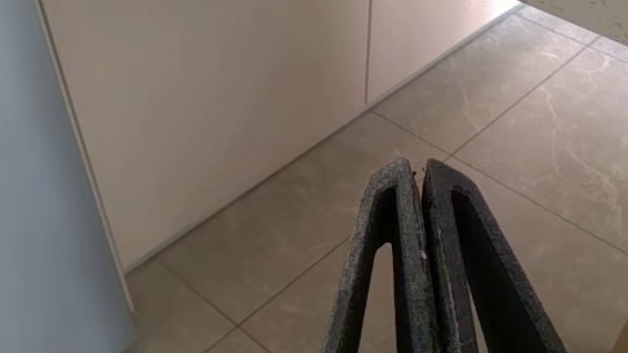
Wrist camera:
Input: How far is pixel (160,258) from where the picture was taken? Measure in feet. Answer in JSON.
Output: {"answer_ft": 4.3}
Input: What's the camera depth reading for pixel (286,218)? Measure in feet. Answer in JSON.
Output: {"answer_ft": 4.5}
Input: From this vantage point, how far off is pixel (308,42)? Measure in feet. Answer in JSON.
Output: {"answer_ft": 4.1}
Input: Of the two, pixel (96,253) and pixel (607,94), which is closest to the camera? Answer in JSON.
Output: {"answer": "pixel (96,253)"}
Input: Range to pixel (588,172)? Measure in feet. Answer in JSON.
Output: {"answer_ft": 4.9}
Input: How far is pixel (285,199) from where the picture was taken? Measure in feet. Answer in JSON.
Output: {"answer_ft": 4.6}
